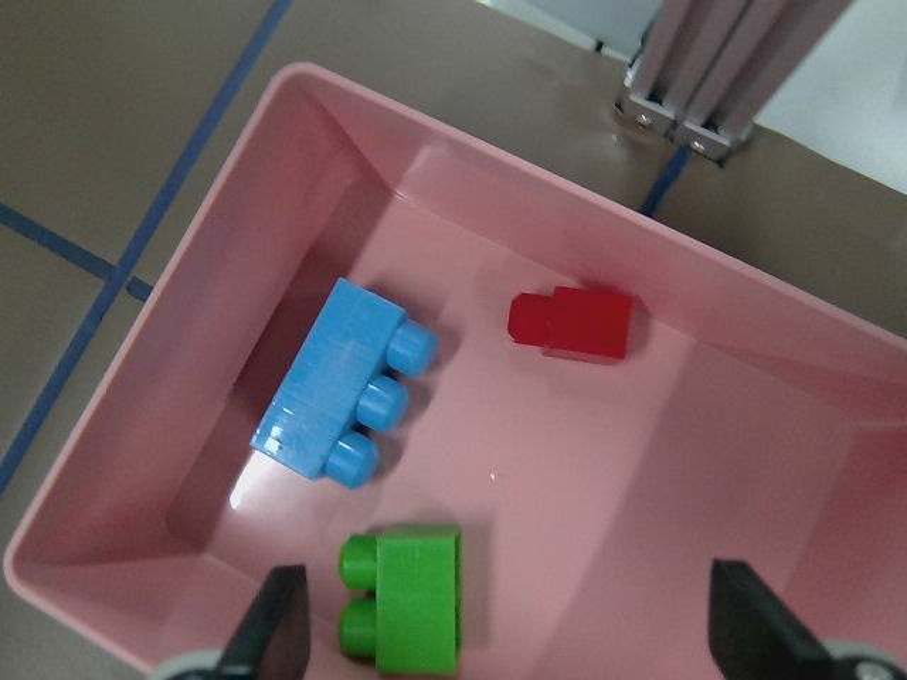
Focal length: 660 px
In this wrist-cam shot, is the green block on the left or the right side of the fingers?

left

In this wrist-cam shot, is the blue brick on the left or the right side of the fingers?

left

fingertips to the green block, forward component along the approach axis only? Answer in cm.

15.3

From where this photo was taken, how far away is the blue brick? Answer in cm.

33.5

